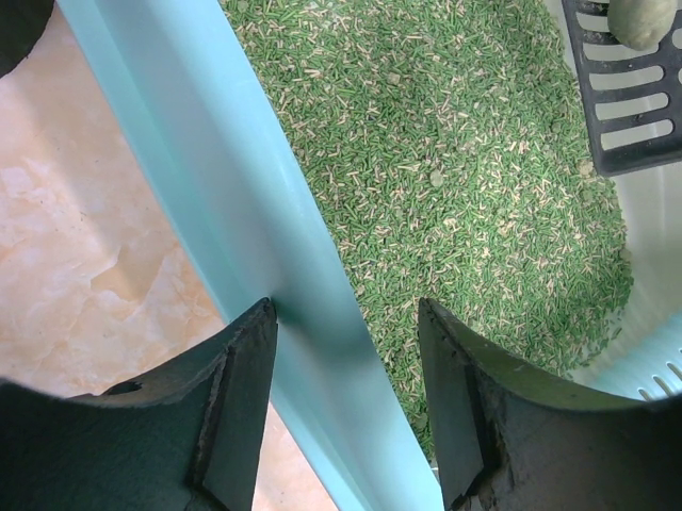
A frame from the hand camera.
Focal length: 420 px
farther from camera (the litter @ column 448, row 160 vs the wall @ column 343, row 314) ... litter
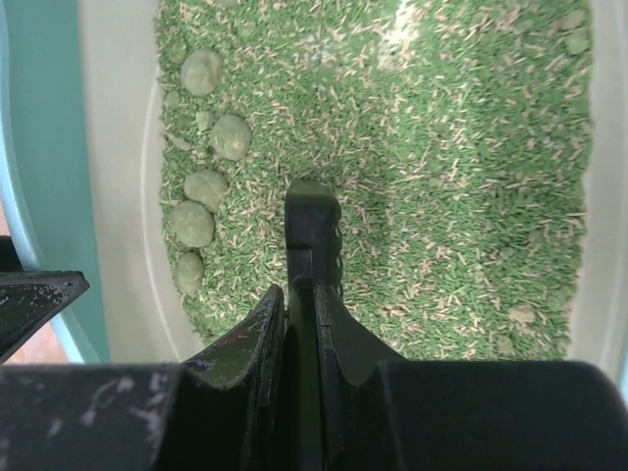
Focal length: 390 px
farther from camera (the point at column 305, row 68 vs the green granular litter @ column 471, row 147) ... point at column 305, row 68
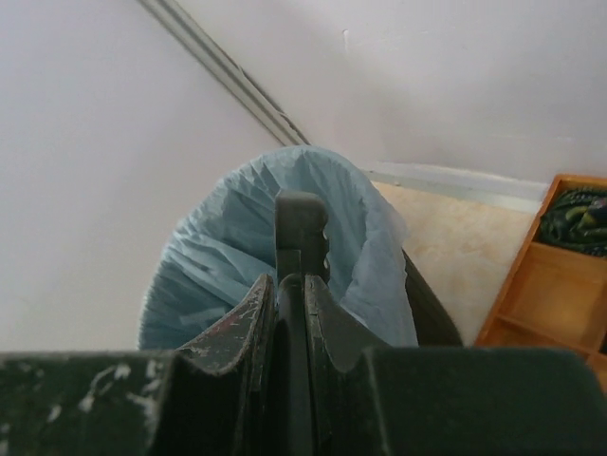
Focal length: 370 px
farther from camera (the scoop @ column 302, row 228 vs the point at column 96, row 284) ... point at column 96, row 284
